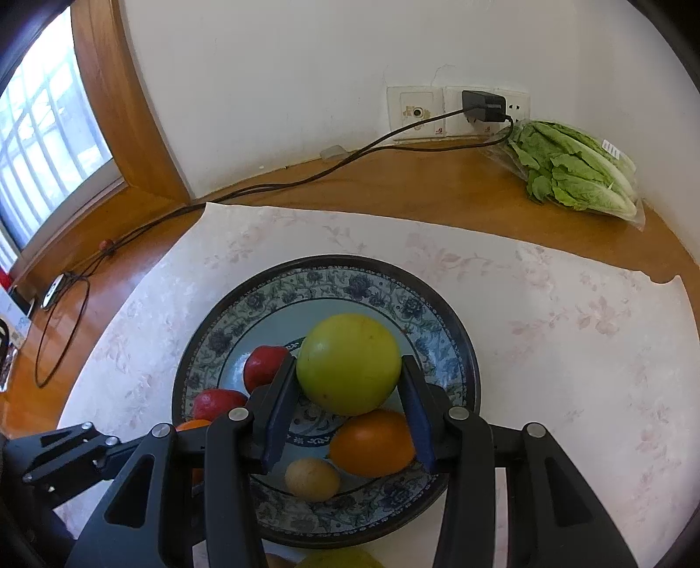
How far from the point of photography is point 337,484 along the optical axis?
3.86 inches

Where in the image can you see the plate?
(455, 331)

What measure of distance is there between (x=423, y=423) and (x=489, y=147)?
0.320m

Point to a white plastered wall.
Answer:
[271, 65]

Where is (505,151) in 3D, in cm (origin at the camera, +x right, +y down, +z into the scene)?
(18.4, -16.9, 24.8)

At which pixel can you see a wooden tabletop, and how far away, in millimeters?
(393, 192), 276 millimeters

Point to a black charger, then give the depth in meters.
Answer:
(483, 105), 0.258 meters

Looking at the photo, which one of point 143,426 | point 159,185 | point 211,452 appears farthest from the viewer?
point 159,185

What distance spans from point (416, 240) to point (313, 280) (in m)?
0.093

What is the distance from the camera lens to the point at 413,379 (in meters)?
0.098

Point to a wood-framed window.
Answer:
(47, 130)

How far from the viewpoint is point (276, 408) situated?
8.3 cm

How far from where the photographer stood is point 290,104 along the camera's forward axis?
301 millimetres

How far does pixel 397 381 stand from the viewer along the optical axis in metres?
0.104

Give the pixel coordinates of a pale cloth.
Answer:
(546,315)

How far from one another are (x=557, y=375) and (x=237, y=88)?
0.451 m

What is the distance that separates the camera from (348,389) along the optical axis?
0.095 m

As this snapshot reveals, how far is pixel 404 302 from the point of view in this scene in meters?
0.163

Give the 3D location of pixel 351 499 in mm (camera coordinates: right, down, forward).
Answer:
(1, 96, 100)

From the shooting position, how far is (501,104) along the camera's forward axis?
10.02 inches

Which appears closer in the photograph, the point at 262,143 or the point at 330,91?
the point at 330,91

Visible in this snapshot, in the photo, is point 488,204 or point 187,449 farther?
point 488,204

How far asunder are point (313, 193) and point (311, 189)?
0.45 inches
